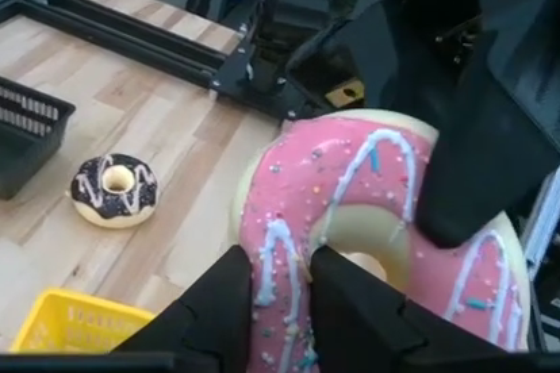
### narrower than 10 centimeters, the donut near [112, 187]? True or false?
True

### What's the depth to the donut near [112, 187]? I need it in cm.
41.8 centimeters

